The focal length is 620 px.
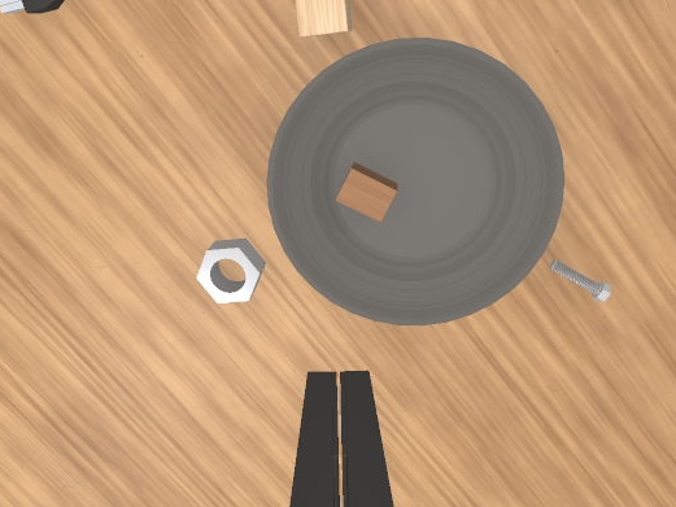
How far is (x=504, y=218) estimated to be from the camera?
327mm

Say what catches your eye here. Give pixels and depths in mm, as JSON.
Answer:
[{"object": "bolt", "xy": [581, 280], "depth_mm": 336}, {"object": "block", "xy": [367, 192], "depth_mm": 318}, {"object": "cube", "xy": [322, 7], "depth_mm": 288}, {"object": "plate", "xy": [445, 173], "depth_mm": 327}, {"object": "nut", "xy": [223, 284], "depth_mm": 358}]

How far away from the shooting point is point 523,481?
1.284ft

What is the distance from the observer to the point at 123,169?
35.0 centimetres

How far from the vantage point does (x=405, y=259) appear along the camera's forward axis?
0.345 meters

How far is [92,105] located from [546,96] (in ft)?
0.788

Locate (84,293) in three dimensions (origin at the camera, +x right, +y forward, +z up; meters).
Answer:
(-0.156, 0.380, -0.025)

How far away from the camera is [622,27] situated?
0.982 feet

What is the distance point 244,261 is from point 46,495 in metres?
0.250

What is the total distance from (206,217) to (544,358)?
0.211 m

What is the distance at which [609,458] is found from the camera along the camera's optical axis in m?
0.379

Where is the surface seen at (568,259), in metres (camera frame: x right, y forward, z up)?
(0.126, 0.340, -0.004)

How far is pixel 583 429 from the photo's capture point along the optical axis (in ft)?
1.228

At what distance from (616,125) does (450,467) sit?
0.740 ft

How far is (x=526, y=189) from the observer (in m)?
0.316
